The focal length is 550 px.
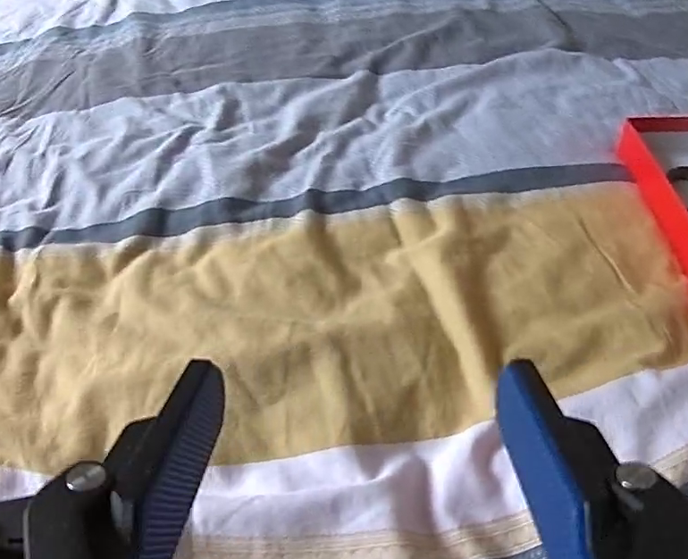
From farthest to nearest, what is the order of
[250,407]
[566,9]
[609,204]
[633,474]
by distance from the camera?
[566,9], [609,204], [250,407], [633,474]

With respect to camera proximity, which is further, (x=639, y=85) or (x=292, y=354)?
(x=639, y=85)

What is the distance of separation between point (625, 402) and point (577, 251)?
0.124 m

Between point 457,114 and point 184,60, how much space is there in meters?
0.306

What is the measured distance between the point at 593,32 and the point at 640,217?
35.9 centimetres

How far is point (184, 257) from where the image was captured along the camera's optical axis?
35.6cm

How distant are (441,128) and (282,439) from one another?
0.307 metres

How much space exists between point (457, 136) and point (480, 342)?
21.5 cm

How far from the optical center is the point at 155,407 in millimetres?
270

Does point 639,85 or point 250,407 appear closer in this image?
point 250,407

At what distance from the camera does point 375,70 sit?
53.2 cm

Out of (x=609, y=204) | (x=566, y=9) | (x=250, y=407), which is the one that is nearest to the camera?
(x=250, y=407)

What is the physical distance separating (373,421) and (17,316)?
0.238m

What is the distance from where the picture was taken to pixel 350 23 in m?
0.615

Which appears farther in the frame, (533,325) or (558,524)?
(533,325)

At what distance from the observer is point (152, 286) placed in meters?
0.340

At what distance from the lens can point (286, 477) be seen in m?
0.256

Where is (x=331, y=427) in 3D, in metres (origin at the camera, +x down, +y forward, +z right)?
(0.075, 0.270, -0.007)

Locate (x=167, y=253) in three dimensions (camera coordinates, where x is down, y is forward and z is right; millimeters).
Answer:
(-16, 360, -120)

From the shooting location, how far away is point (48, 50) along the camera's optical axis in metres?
0.611

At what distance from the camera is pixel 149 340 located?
0.307m

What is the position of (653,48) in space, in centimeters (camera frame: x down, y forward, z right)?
(-28.6, 57.3, 39.4)

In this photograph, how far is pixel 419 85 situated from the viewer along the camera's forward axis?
50.8 centimetres
